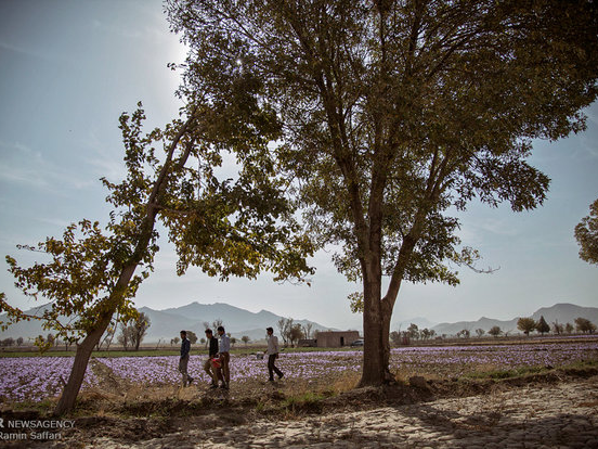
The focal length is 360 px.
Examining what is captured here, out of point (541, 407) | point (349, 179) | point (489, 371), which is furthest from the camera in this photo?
point (489, 371)

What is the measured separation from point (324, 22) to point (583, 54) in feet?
22.4

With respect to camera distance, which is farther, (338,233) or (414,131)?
(338,233)

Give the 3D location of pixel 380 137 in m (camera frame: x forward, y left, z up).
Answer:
(12.13, -2.72, 2.91)

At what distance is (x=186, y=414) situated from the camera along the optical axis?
28.5 ft

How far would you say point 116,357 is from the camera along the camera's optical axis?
3616cm

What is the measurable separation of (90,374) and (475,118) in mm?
19853

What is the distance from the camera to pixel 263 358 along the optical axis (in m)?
32.2

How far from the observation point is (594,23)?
849 centimetres

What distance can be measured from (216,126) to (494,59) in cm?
881

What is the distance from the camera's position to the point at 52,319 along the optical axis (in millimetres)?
8321

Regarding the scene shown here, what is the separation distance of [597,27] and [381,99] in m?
4.89

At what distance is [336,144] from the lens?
41.3 ft

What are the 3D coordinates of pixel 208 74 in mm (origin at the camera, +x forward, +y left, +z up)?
(10678, 2694, 4463)

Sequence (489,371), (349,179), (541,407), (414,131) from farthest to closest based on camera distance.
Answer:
1. (489,371)
2. (349,179)
3. (414,131)
4. (541,407)

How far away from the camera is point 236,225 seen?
10.1 metres

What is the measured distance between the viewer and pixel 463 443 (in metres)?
5.53

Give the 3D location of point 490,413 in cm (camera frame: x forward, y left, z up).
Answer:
(752, -391, -387)

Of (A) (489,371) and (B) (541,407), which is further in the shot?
(A) (489,371)

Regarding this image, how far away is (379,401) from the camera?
987cm

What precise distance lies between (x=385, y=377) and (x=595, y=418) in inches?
225

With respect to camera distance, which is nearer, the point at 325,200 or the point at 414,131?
the point at 414,131

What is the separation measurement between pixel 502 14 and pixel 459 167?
4.35 m
